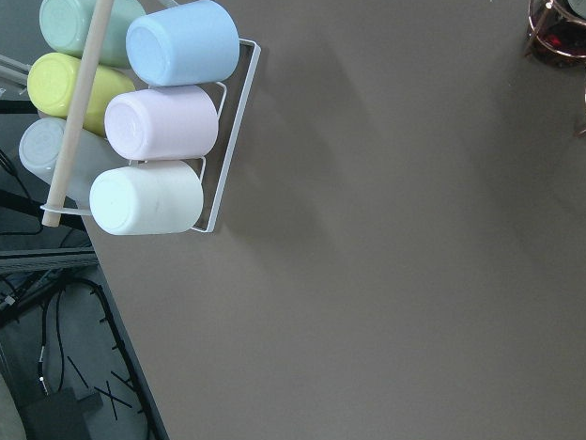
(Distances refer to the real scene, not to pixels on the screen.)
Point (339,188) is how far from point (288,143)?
79 millimeters.
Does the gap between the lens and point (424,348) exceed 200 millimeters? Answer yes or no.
Yes.
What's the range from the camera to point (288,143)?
500 millimeters.
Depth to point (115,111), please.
381 millimeters.
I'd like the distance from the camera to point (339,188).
480 millimeters.
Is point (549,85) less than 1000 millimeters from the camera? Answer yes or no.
Yes.
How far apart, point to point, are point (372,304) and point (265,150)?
211 millimeters.
